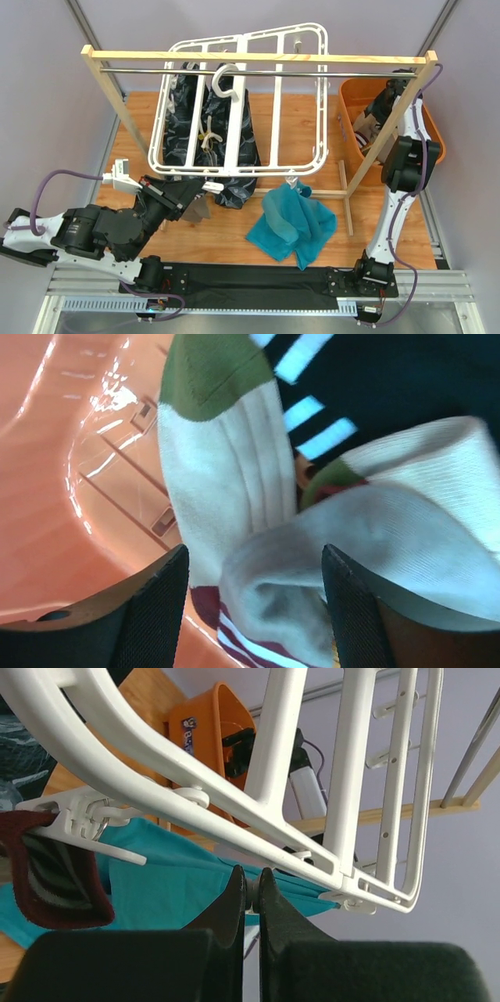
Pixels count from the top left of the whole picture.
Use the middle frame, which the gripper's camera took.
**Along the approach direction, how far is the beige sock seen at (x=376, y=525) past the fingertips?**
0.2in

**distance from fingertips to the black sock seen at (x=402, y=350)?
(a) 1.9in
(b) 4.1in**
(b)

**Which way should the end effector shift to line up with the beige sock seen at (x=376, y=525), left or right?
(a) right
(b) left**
(a)

